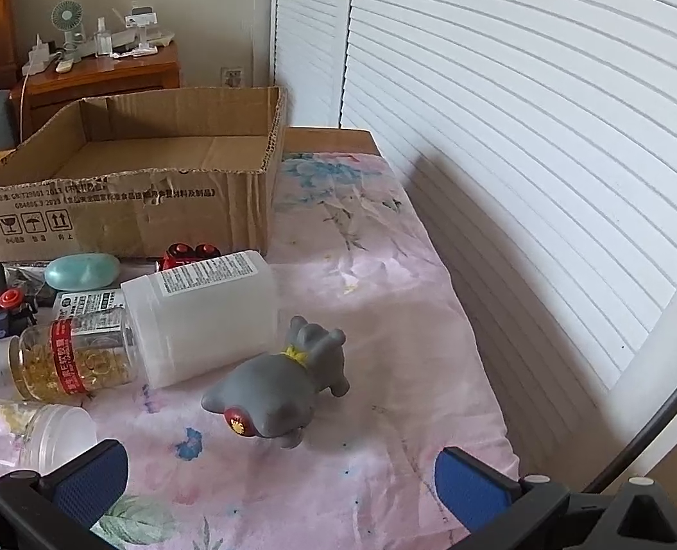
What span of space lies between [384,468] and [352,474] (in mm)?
18

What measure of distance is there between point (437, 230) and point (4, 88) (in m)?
1.302

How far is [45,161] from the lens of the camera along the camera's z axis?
42.6 cm

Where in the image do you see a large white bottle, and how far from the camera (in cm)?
(210, 314), 25.0 cm

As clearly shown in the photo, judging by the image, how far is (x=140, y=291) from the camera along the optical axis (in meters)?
0.241

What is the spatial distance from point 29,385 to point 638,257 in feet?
1.475

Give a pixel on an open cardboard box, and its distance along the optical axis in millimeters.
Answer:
(126, 212), 329 millimeters

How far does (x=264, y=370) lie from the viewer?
0.774ft

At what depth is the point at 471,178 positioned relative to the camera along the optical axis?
56.4cm

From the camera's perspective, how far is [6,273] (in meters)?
0.326

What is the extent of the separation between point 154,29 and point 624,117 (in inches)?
53.97

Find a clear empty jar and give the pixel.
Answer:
(43, 430)

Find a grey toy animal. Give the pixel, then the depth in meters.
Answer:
[287, 385], 0.230 meters

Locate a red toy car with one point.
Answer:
(190, 255)

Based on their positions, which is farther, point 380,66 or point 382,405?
point 380,66

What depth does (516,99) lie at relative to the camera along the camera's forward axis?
45.9 centimetres

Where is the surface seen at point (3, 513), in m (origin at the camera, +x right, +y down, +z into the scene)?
(-0.060, 0.041, 0.062)

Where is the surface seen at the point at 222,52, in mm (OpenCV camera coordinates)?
(-384, -799, 1528)

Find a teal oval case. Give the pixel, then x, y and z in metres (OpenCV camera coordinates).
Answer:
[83, 271], at (-0.182, -0.006, 0.309)

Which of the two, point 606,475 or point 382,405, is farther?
point 606,475

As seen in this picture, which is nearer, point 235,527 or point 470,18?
point 235,527

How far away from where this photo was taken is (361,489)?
22.6 centimetres

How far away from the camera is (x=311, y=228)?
1.364 feet
